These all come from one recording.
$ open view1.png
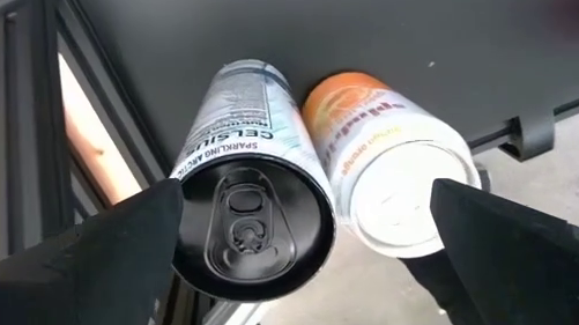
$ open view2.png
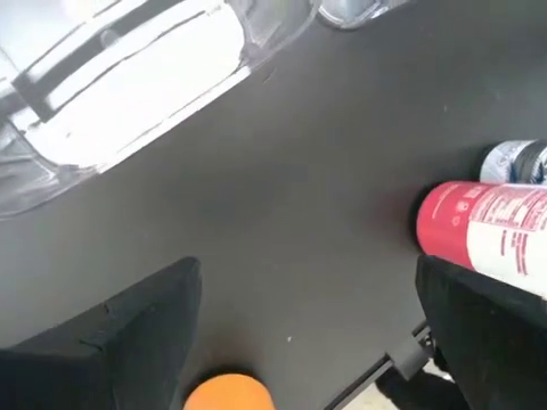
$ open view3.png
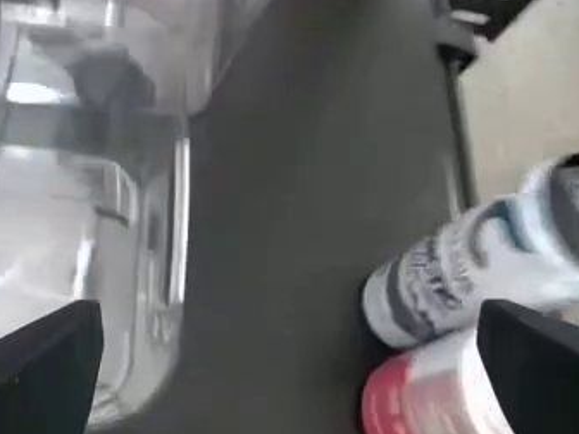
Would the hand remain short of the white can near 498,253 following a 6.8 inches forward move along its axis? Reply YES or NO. NO
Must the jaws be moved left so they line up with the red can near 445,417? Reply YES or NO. NO
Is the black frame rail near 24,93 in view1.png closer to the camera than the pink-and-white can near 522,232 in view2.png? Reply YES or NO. YES
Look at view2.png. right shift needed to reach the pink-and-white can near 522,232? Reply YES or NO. YES
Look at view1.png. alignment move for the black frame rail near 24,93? Left 4.7 inches, then up 0.6 inches
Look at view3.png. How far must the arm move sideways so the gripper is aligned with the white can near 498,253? Right 3.7 inches
